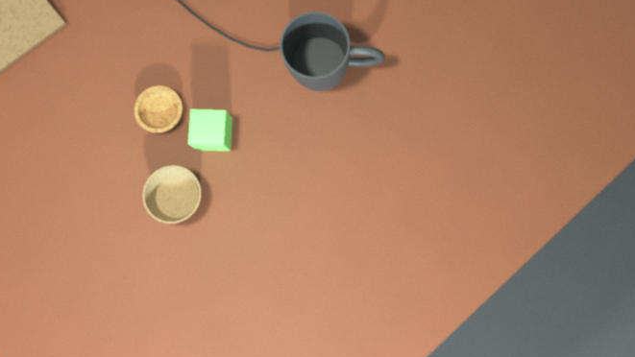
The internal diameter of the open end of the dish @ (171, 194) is 0.058 meters.
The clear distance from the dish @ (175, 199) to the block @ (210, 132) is 0.025 meters.
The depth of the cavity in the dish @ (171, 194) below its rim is 0.021 meters.
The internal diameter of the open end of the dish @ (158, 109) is 0.044 meters.
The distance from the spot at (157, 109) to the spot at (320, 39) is 0.198 meters.
